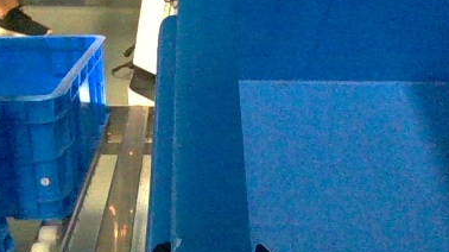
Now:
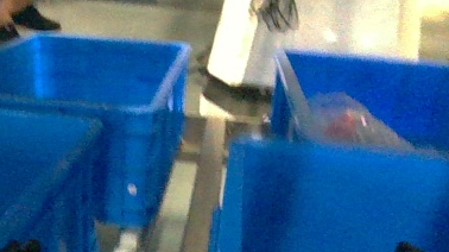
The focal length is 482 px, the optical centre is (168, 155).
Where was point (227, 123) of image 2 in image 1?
[150, 110]
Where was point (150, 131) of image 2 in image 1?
[55, 119]
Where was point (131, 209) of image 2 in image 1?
[47, 202]
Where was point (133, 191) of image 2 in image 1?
[46, 183]
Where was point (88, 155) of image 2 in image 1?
out of view
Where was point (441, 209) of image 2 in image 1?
hidden
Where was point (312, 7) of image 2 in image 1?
out of view
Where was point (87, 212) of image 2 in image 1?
out of view
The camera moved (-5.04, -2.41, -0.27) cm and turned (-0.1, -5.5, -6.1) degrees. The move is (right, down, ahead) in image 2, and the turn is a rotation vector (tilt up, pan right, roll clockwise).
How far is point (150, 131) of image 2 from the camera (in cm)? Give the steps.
Match in image 1: (55, 119)
Lens distortion: small
With the camera's turn undone = (55, 119) rotated by (0.1, 5.5, 6.1) degrees = (107, 110)
Disparity in x = 107 - 150 = -43 px
Pixels from centre = 107 - 168 = -61 px
Depth = (focal length * move right - pixels from centre * move ahead) / disparity = (482 * (-5.04) - (-61) * (-0.27)) / (-43) = (-2429.28 - 16.47) / (-43) = -2445.75 / (-43) = 56.9 cm
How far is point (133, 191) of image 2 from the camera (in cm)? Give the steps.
Match in image 1: (46, 183)
Lens distortion: small
With the camera's turn undone = (46, 183) rotated by (0.1, 5.5, 6.1) degrees = (92, 171)
Disparity in x = 92 - 133 = -41 px
Pixels from centre = 92 - 168 = -76 px
Depth = (focal length * move right - pixels from centre * move ahead) / disparity = (482 * (-5.04) - (-76) * (-0.27)) / (-41) = (-2429.28 - 20.52) / (-41) = -2449.8 / (-41) = 59.8 cm
